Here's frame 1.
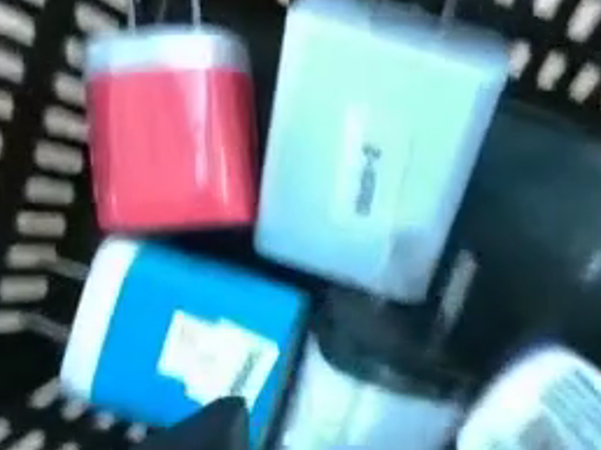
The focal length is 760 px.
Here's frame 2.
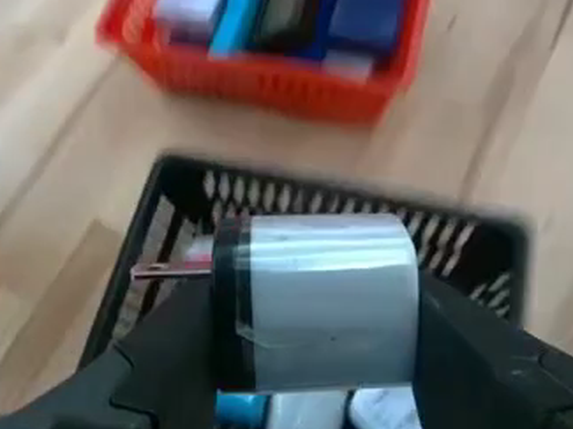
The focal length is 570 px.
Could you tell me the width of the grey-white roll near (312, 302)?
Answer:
Around 33 millimetres, I'd say.
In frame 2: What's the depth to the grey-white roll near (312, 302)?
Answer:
About 90 millimetres.
